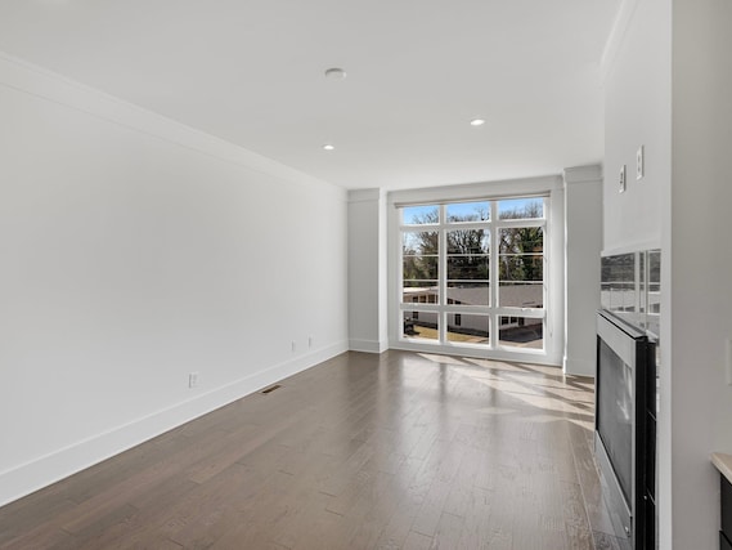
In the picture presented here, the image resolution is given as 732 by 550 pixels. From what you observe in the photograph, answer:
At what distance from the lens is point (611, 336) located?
71.7 inches

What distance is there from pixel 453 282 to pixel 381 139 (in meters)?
3.08

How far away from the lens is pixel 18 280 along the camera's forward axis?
90.2 inches

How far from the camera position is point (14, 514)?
2115 millimetres

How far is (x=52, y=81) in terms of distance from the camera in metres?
2.43

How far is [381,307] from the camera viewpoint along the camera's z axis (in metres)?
6.18

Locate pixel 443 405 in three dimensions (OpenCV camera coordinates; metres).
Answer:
(0.77, 1.30, 3.87)

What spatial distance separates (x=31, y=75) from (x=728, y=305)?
11.7 feet

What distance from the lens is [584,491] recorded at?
2402 millimetres

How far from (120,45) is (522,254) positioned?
17.1ft

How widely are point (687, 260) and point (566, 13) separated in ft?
4.78

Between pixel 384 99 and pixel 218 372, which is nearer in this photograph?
pixel 384 99

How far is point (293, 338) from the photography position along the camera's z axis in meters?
4.96

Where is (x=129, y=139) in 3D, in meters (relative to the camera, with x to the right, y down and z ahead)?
(-1.84, -1.05, 2.95)

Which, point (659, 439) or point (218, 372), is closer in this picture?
point (659, 439)

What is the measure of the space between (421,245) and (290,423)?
12.5 ft

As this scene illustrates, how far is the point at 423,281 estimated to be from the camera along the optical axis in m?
6.38

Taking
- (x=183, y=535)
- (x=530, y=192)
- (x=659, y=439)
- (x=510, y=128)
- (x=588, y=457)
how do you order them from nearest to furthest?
(x=659, y=439) → (x=183, y=535) → (x=588, y=457) → (x=510, y=128) → (x=530, y=192)

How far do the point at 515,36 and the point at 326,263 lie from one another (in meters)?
4.03

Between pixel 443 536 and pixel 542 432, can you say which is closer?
pixel 443 536

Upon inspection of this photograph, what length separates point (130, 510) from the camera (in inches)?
85.6

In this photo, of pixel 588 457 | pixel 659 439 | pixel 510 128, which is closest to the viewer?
pixel 659 439

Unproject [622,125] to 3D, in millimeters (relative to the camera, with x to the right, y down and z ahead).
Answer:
(1282, -749, 1966)
